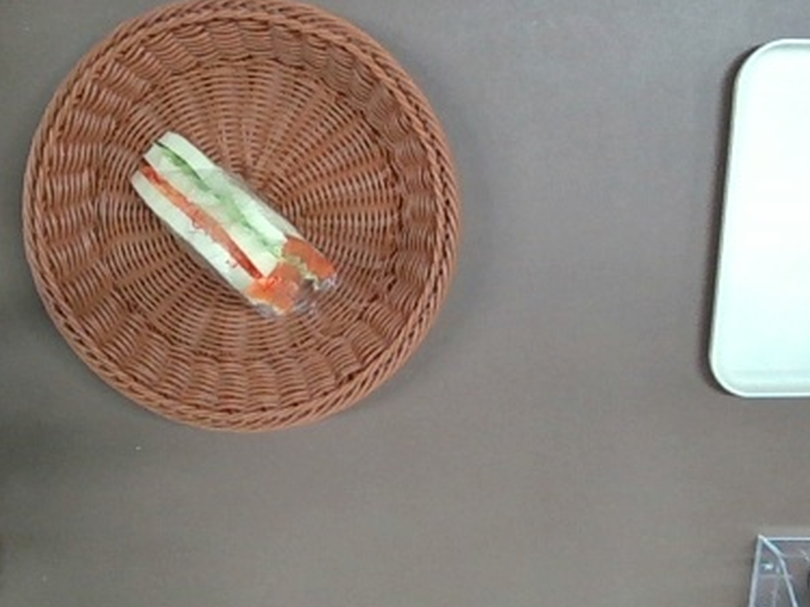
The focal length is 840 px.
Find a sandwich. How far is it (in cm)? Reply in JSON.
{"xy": [232, 225], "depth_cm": 50.8}
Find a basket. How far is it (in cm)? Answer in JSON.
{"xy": [119, 316], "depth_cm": 60.4}
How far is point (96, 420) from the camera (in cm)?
64.7
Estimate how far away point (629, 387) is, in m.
0.652
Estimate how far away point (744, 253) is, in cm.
62.9
